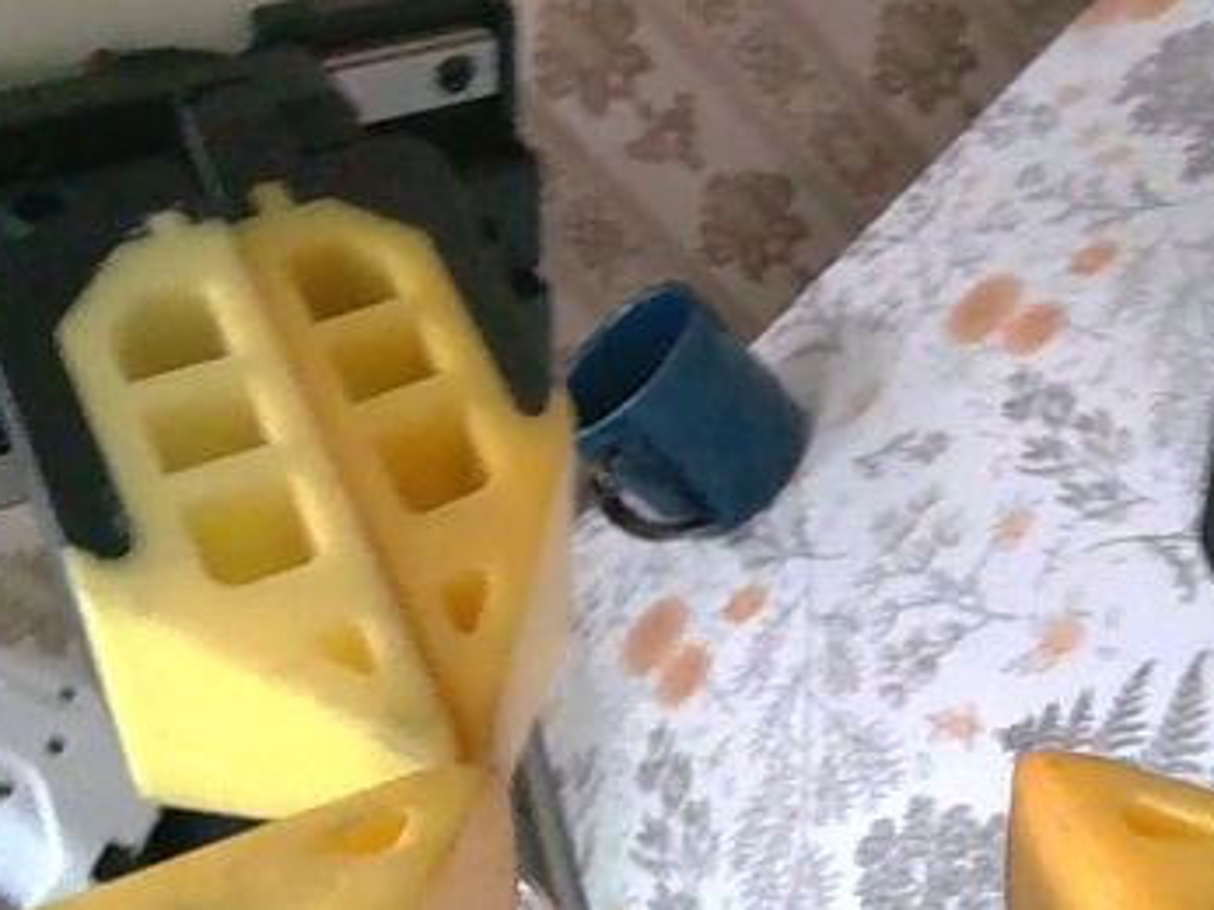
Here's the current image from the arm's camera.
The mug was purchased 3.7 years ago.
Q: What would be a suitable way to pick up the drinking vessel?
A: Grasp it gently by its handle.
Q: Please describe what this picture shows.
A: A blue mug lies on its side on a white tablecloth with a grey and orange plant print, with yellow gripper fingers in the foreground and a patterned surface in the background.
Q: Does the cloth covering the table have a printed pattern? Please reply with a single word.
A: Yes
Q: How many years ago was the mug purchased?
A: The mug was purchased 3.7 years ago.
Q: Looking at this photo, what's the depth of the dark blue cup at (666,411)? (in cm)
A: 57.4 centimetres
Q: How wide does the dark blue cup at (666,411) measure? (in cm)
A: 11.6 centimetres
